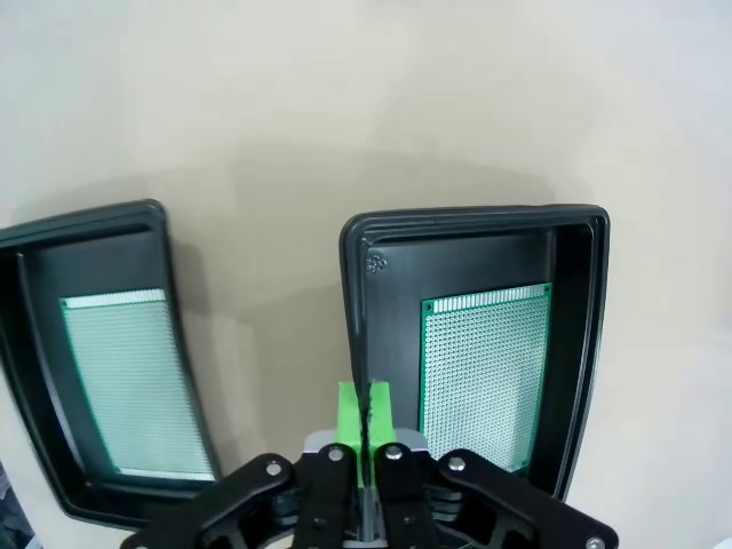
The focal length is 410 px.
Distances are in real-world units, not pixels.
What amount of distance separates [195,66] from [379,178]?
0.369 feet

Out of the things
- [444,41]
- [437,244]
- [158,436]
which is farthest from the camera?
[158,436]

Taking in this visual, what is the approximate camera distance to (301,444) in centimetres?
22.1

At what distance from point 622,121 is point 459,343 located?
16.4 cm

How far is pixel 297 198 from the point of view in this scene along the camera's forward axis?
19.6 cm

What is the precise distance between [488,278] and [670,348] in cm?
17.5

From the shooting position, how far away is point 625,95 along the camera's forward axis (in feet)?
0.633

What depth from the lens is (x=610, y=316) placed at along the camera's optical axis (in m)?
0.218

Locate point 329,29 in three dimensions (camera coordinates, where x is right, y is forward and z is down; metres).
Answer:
(-0.018, 0.180, -0.126)

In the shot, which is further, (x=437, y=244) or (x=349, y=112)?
(x=349, y=112)

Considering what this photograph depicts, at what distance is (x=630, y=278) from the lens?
214 mm

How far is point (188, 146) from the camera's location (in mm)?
187

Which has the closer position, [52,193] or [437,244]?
[437,244]

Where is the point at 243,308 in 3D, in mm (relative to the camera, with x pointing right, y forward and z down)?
(-63, 204, 14)

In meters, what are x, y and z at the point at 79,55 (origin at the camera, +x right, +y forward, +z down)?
(-0.165, 0.171, -0.130)

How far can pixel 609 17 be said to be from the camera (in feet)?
0.600

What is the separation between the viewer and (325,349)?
21.1 cm

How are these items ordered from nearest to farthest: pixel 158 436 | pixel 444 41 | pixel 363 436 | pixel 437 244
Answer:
pixel 363 436
pixel 437 244
pixel 444 41
pixel 158 436

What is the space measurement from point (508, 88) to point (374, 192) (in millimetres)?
91

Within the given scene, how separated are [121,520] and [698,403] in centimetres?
42.3

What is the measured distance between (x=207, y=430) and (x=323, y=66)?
201mm

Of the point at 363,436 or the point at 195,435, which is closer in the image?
the point at 363,436

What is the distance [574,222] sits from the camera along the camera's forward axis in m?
0.147
